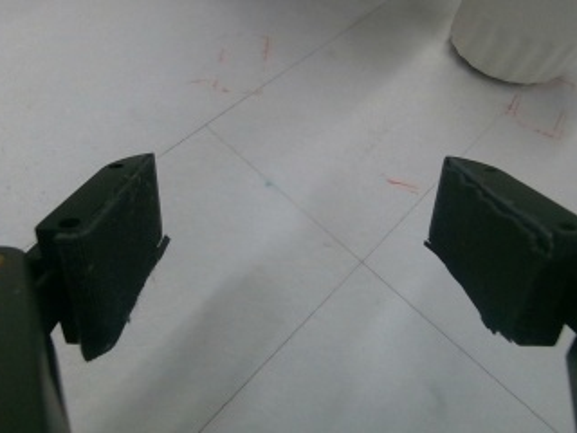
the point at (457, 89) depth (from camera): 0.202 m.
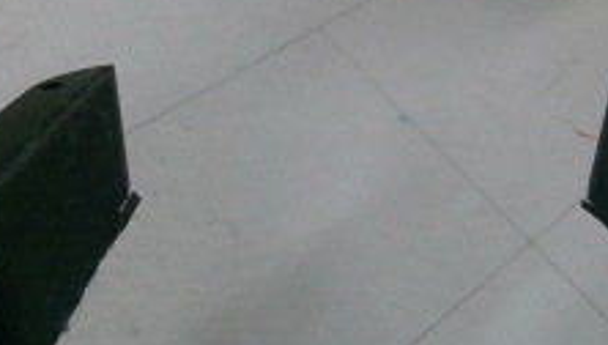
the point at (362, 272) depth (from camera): 0.151 m.
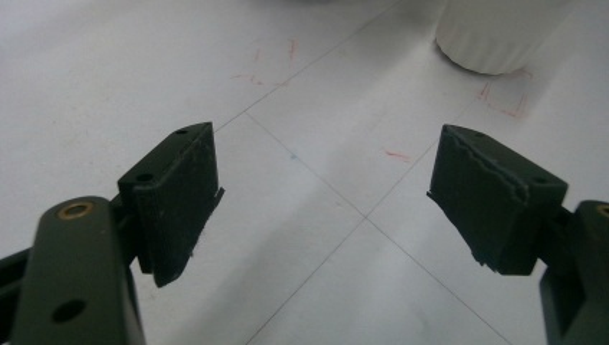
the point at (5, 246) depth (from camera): 0.140 m.
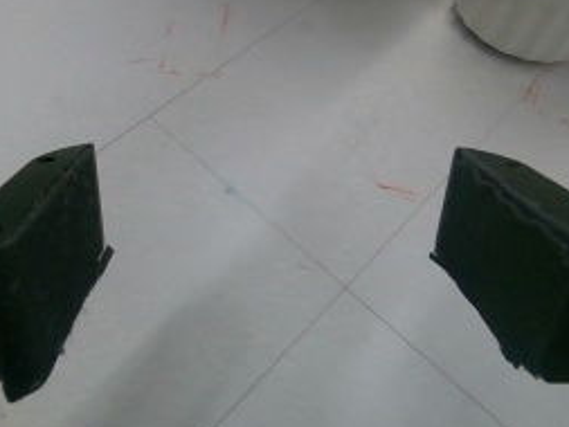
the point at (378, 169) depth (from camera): 0.177 m.
